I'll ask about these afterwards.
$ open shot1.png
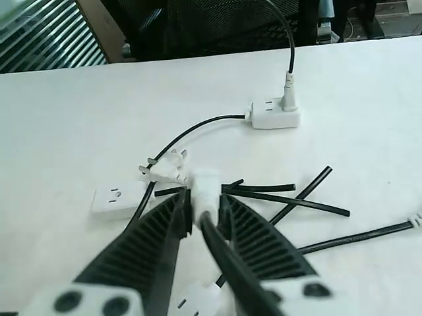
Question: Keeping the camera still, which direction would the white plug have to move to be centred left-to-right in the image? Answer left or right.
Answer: right

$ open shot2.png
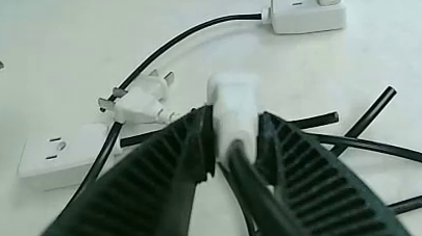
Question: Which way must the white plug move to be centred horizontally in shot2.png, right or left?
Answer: right

